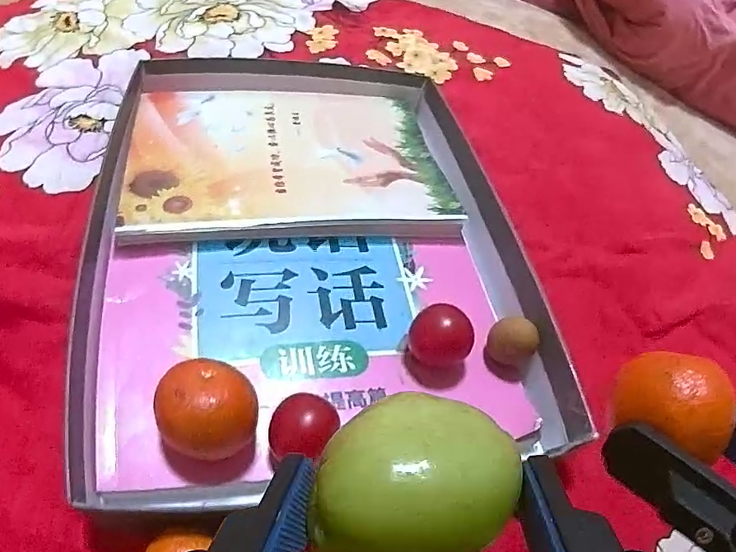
Is the red tomato at <442, 335> too wide to grasp if the fingers open to 50 millimetres? (yes/no) No.
left or right: which way must the shallow grey tray at <552, 387> shift to be centred horizontally in the frame? left
With respect to the red tomato at <442, 335>, what is the relative position of the shallow grey tray at <552, 387> along the camera's left/right, up/down and forward/back axes? In millimeters, please. right: 57; down: 27; forward: 14
